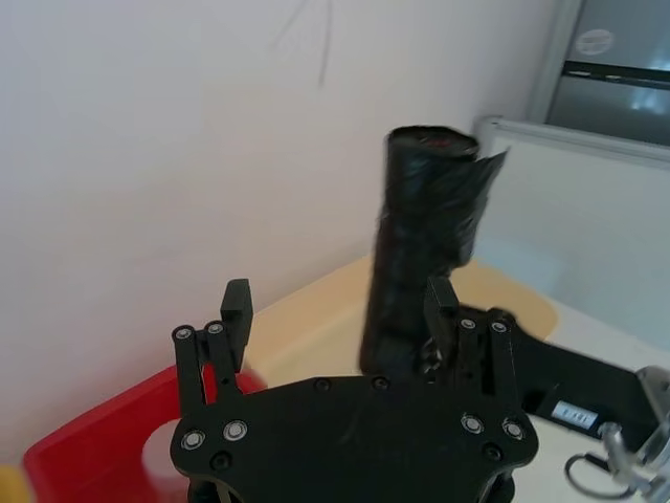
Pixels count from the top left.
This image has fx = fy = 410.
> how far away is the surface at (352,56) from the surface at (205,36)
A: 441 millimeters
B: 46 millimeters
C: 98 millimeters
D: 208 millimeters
D
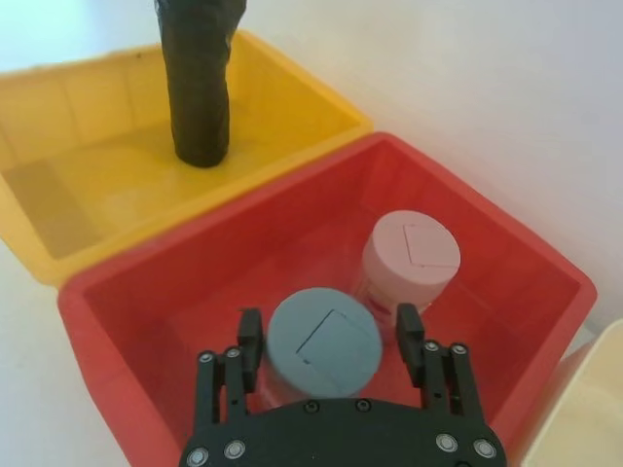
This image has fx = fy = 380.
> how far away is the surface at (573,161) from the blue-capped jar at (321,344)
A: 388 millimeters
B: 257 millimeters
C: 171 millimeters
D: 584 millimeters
B
